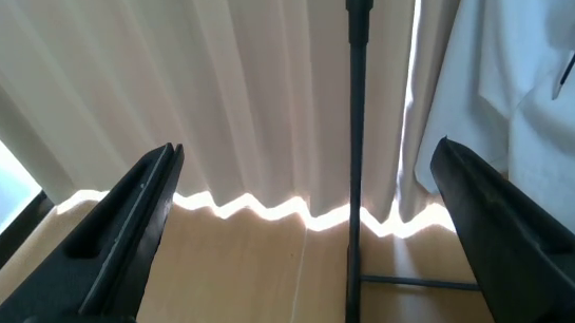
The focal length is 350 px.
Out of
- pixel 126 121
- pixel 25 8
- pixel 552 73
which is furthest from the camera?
pixel 126 121

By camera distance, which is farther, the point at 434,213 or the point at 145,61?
the point at 434,213

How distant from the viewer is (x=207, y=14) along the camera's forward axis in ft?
2.529

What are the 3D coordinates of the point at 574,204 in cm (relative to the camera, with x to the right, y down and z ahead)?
(40.3, 6.0, 48.8)

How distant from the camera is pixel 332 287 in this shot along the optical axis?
1.081m

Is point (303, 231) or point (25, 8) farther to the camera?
point (303, 231)

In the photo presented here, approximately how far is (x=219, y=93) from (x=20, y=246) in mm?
1001

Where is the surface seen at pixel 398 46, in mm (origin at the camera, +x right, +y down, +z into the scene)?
(242, -252, 769)

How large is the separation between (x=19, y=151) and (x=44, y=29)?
50.6cm

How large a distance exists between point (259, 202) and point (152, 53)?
65.8 centimetres

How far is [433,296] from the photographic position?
3.319 ft

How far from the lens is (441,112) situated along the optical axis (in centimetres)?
72.6

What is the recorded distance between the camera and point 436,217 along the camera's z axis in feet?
3.797

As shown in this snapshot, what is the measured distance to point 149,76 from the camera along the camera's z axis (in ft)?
2.958

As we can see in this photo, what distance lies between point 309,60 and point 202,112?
35.4 cm

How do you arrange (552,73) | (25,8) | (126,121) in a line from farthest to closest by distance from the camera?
(126,121) → (25,8) → (552,73)

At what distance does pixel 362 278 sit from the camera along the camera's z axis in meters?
1.069

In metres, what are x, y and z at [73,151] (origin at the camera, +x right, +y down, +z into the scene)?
(-0.733, -0.034, 1.152)

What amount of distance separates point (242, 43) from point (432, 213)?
2.693ft

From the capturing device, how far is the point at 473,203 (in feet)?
0.413

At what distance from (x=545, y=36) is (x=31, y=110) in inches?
49.56

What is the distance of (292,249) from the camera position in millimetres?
1195

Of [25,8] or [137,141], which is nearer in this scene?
[25,8]
